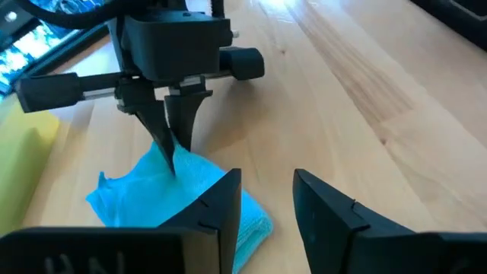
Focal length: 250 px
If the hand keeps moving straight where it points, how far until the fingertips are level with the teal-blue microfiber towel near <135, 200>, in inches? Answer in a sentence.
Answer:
Depth-wise, along the approach, the teal-blue microfiber towel near <135, 200> lies in front of the fingers by 3.6 inches.
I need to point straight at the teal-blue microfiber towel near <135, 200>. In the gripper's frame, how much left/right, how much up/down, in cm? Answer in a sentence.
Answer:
Aligning the claw with the teal-blue microfiber towel near <135, 200> in the end effector's frame takes 10.9 centimetres left and 7.1 centimetres down.
